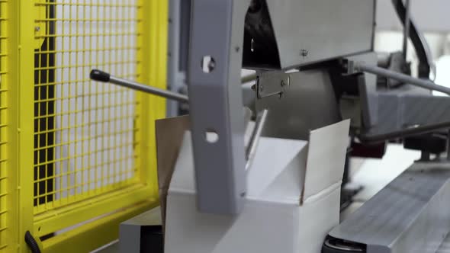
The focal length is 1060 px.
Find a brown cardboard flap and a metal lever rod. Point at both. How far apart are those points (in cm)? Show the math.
Brown cardboard flap: at (168, 152), depth ≈ 172.1 cm
Metal lever rod: at (136, 86), depth ≈ 203.3 cm
Gap in the image plane ≈ 14.2 cm
Depth gap = 203.3 - 172.1 = 31.2 cm
Total distance = √(gap in the image plane² + depth gap²) = √(14.2² + 31.2²) = 34.3 cm
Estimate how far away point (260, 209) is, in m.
1.653
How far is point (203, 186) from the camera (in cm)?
161.3
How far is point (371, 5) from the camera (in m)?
2.290
